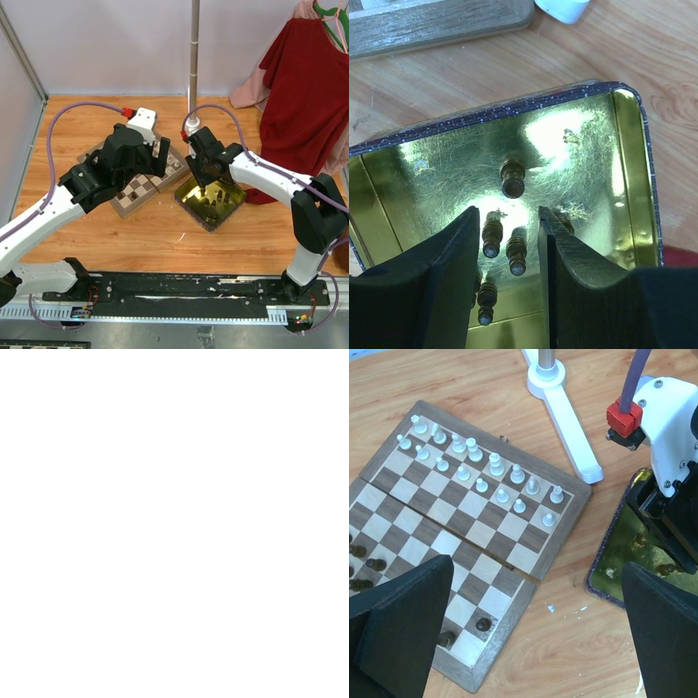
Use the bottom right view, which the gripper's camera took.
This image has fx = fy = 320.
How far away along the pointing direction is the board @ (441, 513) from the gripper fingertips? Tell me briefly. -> The approach depth from the fingertips to the board @ (441, 513) is about 194 mm.
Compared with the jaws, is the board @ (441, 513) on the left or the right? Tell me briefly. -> With the gripper as reference, the board @ (441, 513) sits to the left.
